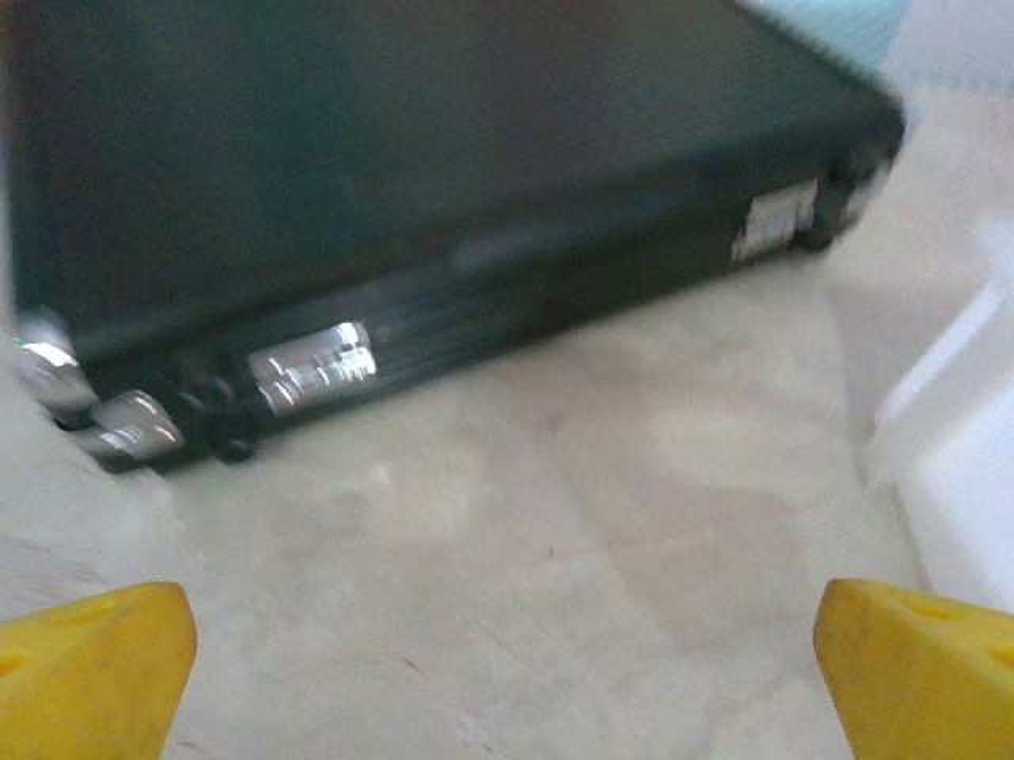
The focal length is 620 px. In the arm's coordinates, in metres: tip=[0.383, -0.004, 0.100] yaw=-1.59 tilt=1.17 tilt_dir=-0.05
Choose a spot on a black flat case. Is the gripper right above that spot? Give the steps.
Black flat case: at (396, 190)
Where the gripper would land: (478, 732)
Offset right in the image: about -0.028 m
Offset up in the image: about 0.120 m
Image right, in the arm's axes = (cos(yaw), sin(yaw)) = (cos(-1.59), sin(-1.59)) = (-0.019, -1.000)
Image up, in the arm's axes = (-sin(yaw), cos(yaw)) = (1.000, -0.019)
Move = offset right * image right + offset up * image up = -0.028 * (-0.019, -1.000) + 0.120 * (1.000, -0.019) = (0.121, 0.026) m
New position = tip + move = (0.383, -0.004) + (0.121, 0.026) = (0.504, 0.022) m
Distance to move = sqrt(0.121^2 + 0.026^2) = 0.124 m
Lined up (within 0.02 m)? 0.124 >= 0.02, so no
